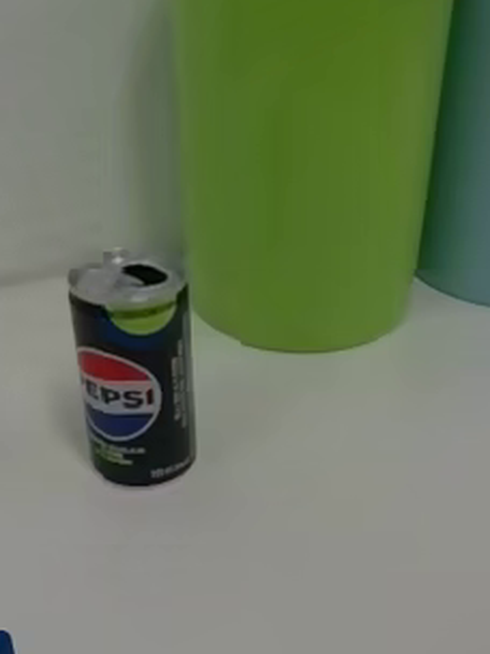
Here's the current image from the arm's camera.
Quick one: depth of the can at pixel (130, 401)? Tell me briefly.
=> Looking through the camera, the can at pixel (130, 401) is about 381mm away.
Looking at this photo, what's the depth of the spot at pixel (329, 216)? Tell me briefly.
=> The range from the camera to the spot at pixel (329, 216) is 475mm.
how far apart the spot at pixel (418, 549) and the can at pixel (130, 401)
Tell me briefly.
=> The 3D distance between the spot at pixel (418, 549) and the can at pixel (130, 401) comes to 143mm.
